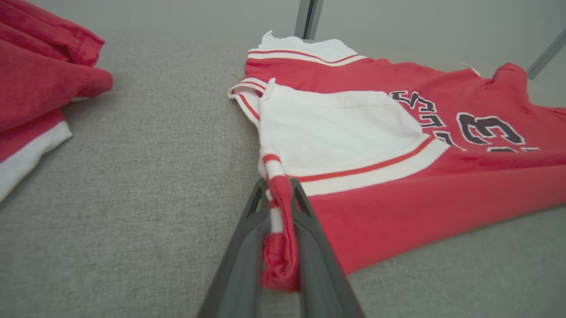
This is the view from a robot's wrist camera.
further back: the point at (120, 24) or the point at (46, 164) = The point at (120, 24)
the point at (434, 47) observed depth = 0.720 metres
range the point at (111, 142) to the point at (120, 24) = 0.608 metres
